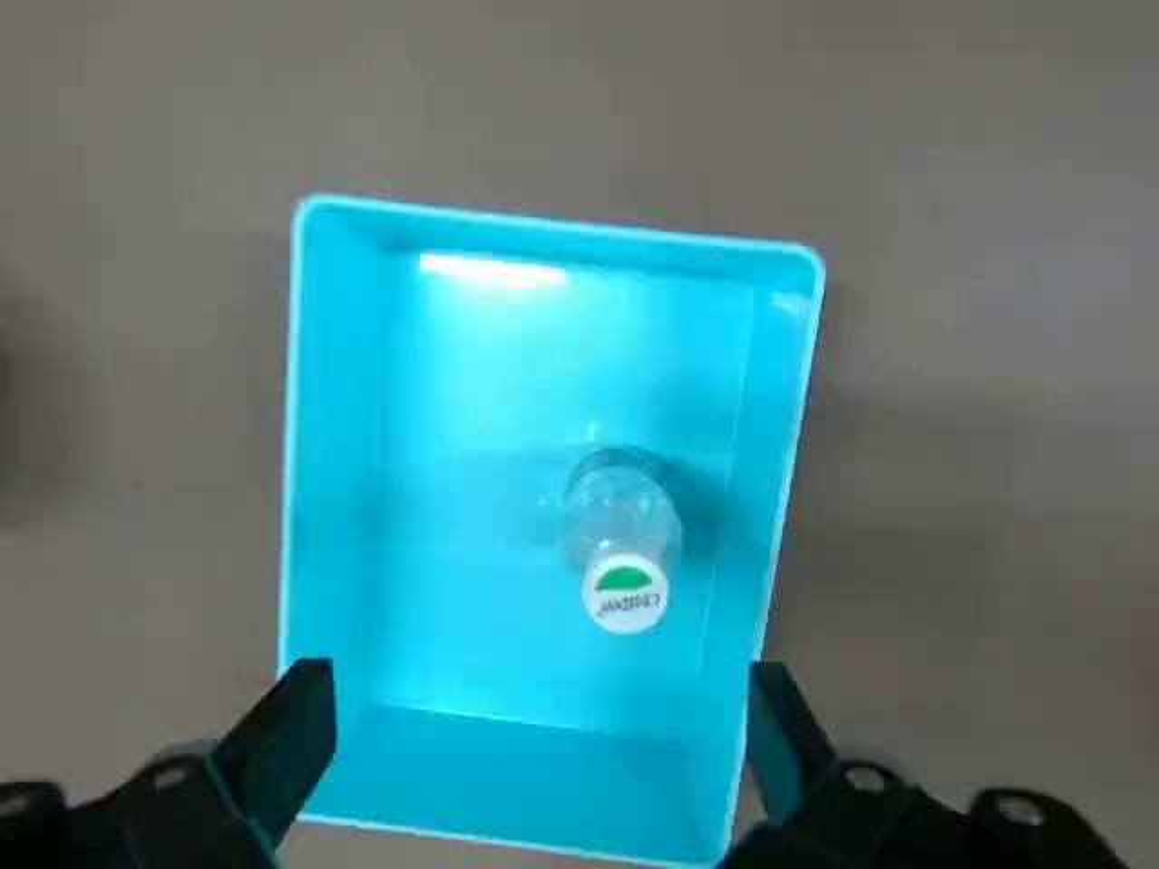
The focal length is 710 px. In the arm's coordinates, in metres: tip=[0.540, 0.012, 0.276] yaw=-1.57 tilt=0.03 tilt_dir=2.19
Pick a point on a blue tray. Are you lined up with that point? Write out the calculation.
Blue tray: pixel (473, 352)
Spot straight below the gripper: (580, 501)
Gap right in the image: about -0.069 m
Gap up in the image: about 0.067 m
Image right, in the arm's axes = (cos(yaw), sin(yaw)) = (cos(-1.57), sin(-1.57)) = (0.001, -1.000)
Image up, in the arm's axes = (-sin(yaw), cos(yaw)) = (1.000, 0.001)
Move = gap right * image right + gap up * image up = -0.069 * (0.001, -1.000) + 0.067 * (1.000, 0.001) = (0.067, 0.069) m
Target = tip + move = (0.540, 0.012) + (0.067, 0.069) = (0.607, 0.081) m
Distance to move = sqrt(0.067^2 + 0.069^2) = 0.096 m
Lined up (within 0.02 m)? 0.096 >= 0.02, so no
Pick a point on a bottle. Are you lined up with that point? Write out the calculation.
Bottle: pixel (622, 520)
Spot straight below the gripper: (580, 501)
Gap right in the image: about 0.018 m
Gap up in the image: about 0.002 m
Image right, in the arm's axes = (cos(yaw), sin(yaw)) = (cos(-1.57), sin(-1.57)) = (0.001, -1.000)
Image up, in the arm's axes = (-sin(yaw), cos(yaw)) = (1.000, 0.001)
Move = gap right * image right + gap up * image up = 0.018 * (0.001, -1.000) + 0.002 * (1.000, 0.001) = (0.002, -0.018) m
Target = tip + move = (0.540, 0.012) + (0.002, -0.018) = (0.542, -0.006) m
Distance to move = sqrt(0.002^2 + (-0.018)^2) = 0.018 m
Lined up (within 0.02 m)? 0.018 < 0.02, so yes
